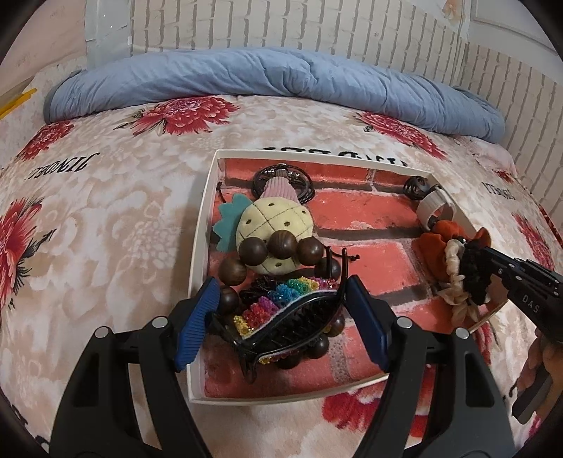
Farther one, the floral blanket at [106, 211] or the small black clip at [415, 187]?
(1) the floral blanket
(2) the small black clip
2

Quick one: the pineapple plush at [271, 222] or the rolled blue quilt at [282, 78], which is farther out from the camera?
(1) the rolled blue quilt
(2) the pineapple plush
1

what depth is the white shallow box at [203, 218] at
(1) 588 mm
(2) 314 mm
(3) 89 mm
(4) 167 mm
4

What's the distance from my viewpoint to the point at [410, 211]?
(1) 256 mm
(2) 178 mm
(3) 369 mm
1

Seen from the camera, which is farther off, the point at [196, 118] or the point at [114, 323]?
(1) the point at [114, 323]
(2) the point at [196, 118]
2

Depth of the point at [333, 272] from the viewer?
(1) 222 mm
(2) 142 mm
2

Which one is farther, camera-wise: the point at [407, 156] or the point at [301, 371]?
(1) the point at [301, 371]
(2) the point at [407, 156]
2

how far away is the point at [303, 233] from the camera in this shot
(1) 65 mm
(2) 152 mm
(3) 42 mm
(4) 99 mm
2

